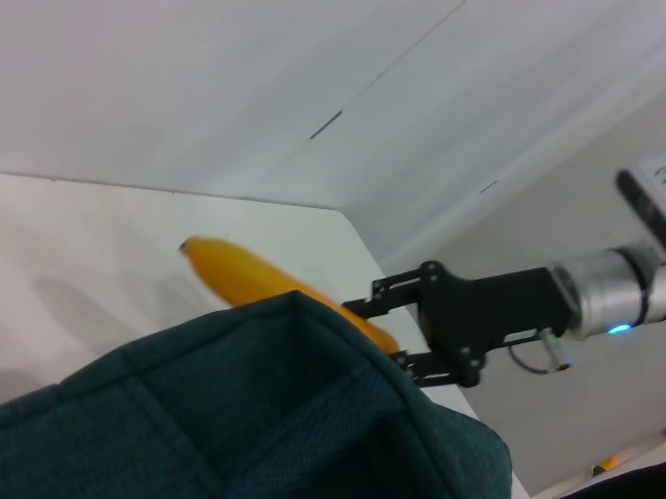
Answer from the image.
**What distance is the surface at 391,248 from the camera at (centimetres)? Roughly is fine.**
128 cm.

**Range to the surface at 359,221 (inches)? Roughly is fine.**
39 in.

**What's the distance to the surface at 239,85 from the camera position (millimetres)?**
484 mm.

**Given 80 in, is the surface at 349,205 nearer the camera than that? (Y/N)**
Y.

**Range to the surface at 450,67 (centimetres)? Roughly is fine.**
66 cm.

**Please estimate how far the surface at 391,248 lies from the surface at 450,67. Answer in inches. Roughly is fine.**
26 in.

